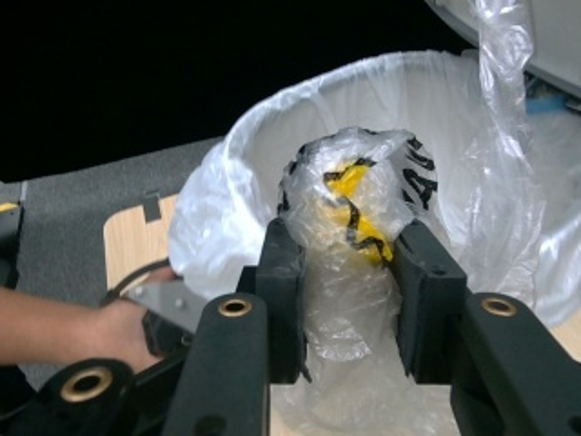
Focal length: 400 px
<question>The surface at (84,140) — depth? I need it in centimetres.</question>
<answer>It's roughly 122.2 centimetres from the lens.</answer>
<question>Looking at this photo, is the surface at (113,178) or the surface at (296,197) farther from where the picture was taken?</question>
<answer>The surface at (113,178) is the more distant one.</answer>
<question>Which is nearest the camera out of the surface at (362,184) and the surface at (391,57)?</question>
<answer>The surface at (362,184) is closer to the camera.</answer>
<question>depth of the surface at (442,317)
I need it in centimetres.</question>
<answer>Looks like 7.7 centimetres.</answer>
